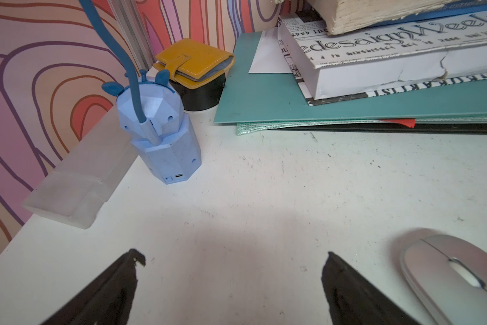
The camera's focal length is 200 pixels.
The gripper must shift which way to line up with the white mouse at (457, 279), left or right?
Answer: Right, as far as I can tell.
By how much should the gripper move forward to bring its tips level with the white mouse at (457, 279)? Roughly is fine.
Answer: Still 15 mm.
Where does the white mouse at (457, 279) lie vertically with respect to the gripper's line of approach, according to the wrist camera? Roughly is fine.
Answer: You need 35 mm down.
